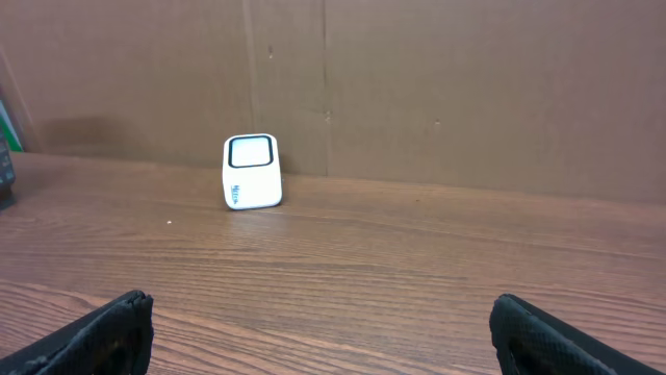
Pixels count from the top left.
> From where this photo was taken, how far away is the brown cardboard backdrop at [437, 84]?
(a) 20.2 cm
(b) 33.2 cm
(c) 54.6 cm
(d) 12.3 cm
c
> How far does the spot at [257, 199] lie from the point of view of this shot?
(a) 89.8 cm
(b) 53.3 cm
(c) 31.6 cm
b
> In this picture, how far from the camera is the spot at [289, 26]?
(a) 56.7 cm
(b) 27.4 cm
a
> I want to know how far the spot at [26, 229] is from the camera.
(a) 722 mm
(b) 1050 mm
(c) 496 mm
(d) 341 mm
c
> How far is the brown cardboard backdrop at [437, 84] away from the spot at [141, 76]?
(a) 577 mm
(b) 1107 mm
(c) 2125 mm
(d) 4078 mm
a
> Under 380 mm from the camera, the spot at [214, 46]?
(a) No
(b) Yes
a
